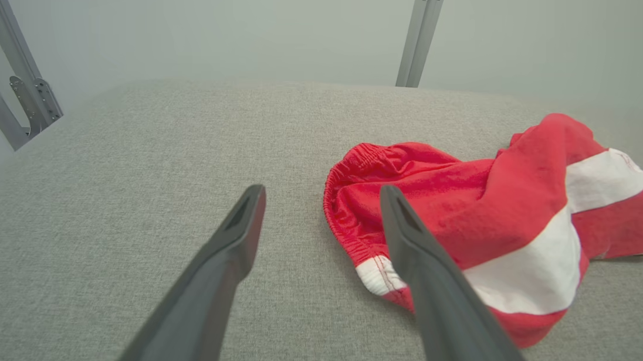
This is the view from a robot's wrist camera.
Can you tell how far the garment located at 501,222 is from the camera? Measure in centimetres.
16.2 centimetres, roughly.

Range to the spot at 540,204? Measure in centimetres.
The camera is 16.4 centimetres from the spot at 540,204.

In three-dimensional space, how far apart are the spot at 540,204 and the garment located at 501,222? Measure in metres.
It comes to 0.026 metres.

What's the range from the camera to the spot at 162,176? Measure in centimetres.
25.4 centimetres.

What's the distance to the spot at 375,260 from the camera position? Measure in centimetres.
I'd say 18.4 centimetres.

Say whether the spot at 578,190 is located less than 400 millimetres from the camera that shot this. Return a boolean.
True

